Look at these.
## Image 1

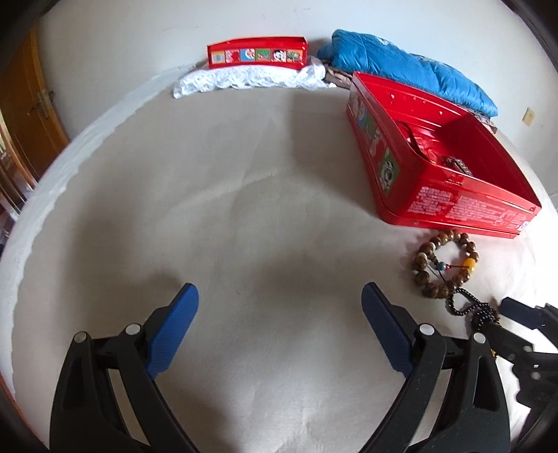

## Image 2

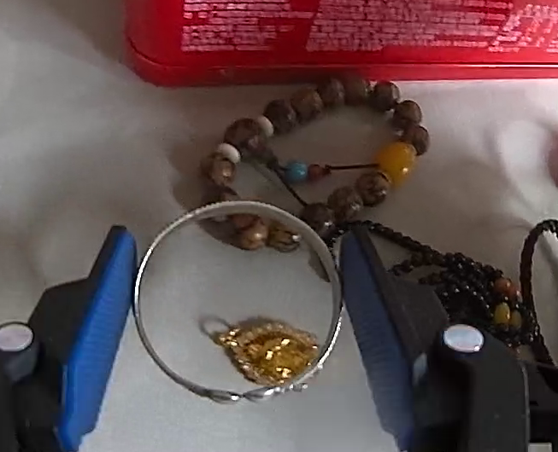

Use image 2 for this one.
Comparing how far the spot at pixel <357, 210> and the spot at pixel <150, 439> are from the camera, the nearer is the spot at pixel <150, 439>.
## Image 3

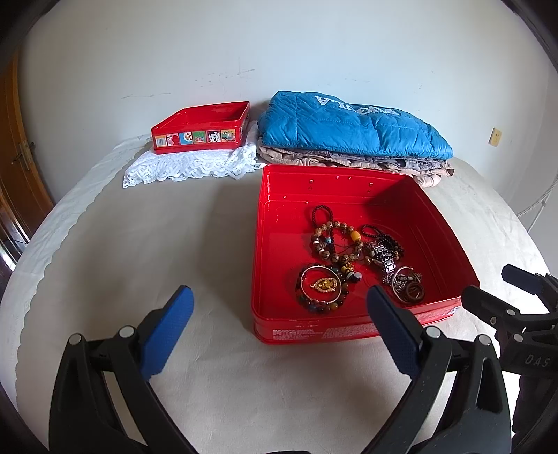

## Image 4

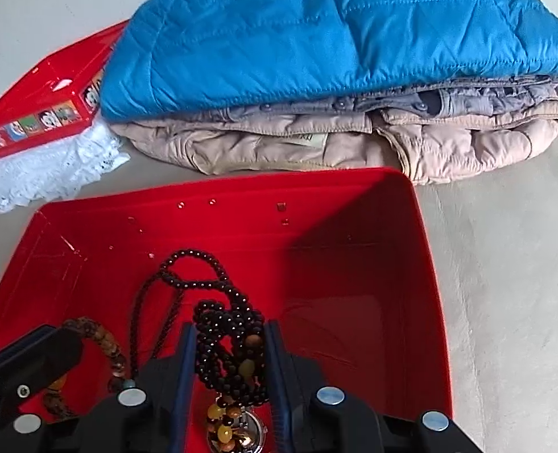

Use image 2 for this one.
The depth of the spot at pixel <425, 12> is 17.2 centimetres.
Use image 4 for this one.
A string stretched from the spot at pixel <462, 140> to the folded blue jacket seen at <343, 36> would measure 12.4 centimetres.
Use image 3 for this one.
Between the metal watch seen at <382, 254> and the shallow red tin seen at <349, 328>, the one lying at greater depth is the metal watch.
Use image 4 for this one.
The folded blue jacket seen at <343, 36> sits 24.8 centimetres from the camera.
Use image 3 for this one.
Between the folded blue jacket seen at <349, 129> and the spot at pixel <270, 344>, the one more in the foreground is the spot at pixel <270, 344>.
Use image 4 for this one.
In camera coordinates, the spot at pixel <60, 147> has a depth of 35.1 centimetres.
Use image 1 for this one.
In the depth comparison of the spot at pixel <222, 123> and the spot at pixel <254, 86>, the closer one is the spot at pixel <222, 123>.
